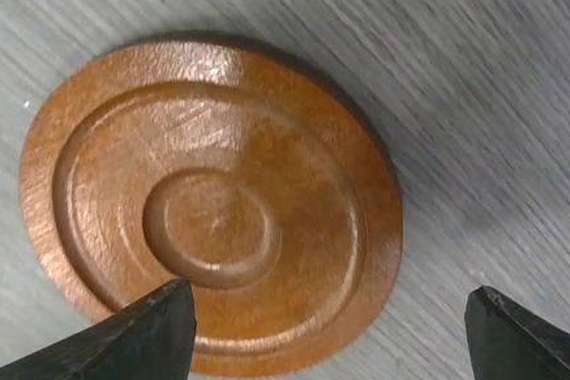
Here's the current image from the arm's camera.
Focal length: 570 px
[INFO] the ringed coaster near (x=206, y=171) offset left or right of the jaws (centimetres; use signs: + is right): -3.4
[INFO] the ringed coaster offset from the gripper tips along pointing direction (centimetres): 3.0
